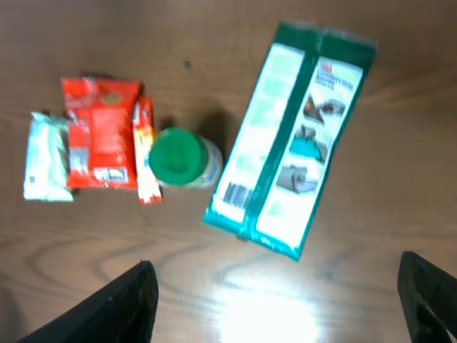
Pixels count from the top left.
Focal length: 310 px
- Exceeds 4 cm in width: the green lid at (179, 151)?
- yes
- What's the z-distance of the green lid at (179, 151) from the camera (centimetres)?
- about 35.1 cm
